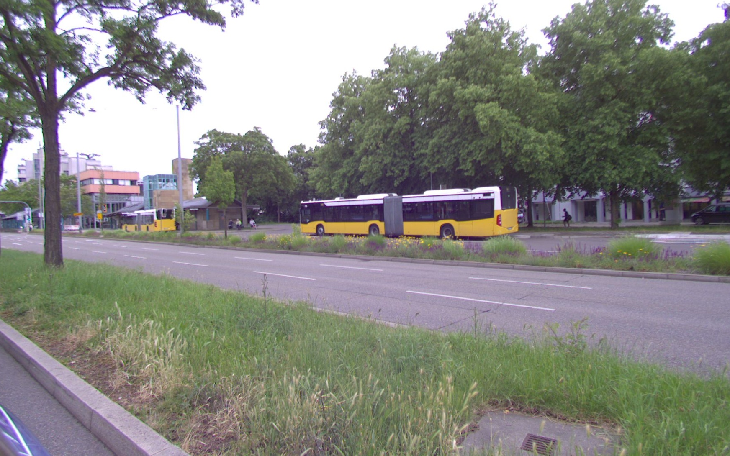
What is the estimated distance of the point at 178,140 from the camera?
3364cm

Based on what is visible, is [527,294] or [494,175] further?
[494,175]

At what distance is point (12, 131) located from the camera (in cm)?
1526

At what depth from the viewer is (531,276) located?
38.0 feet

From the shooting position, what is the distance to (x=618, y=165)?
26674mm

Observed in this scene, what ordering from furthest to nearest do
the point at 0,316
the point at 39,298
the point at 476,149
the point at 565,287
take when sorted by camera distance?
the point at 476,149
the point at 565,287
the point at 39,298
the point at 0,316

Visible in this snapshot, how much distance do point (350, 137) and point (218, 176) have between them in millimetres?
15102

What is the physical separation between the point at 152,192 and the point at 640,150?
66.5 metres

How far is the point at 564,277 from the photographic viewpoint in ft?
37.6

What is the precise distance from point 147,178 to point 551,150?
6330 centimetres

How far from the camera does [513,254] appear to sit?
1490 cm

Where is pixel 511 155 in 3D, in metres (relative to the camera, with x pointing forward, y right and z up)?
(26.92, 9.25, 4.50)

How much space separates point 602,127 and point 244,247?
22657mm

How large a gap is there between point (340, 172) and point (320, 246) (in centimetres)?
1667

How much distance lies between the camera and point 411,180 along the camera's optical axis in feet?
112

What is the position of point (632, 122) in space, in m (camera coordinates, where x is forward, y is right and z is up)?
(26.23, 16.30, 6.27)

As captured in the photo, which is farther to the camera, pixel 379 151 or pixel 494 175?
pixel 379 151

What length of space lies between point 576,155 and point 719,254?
18.8 meters

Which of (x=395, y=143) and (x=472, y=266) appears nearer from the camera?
(x=472, y=266)

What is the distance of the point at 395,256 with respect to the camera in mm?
17334

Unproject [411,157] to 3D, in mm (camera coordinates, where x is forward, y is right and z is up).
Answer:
(32712, 3569, 5348)

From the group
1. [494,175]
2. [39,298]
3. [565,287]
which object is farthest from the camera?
[494,175]

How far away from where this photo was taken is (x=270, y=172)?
50733mm
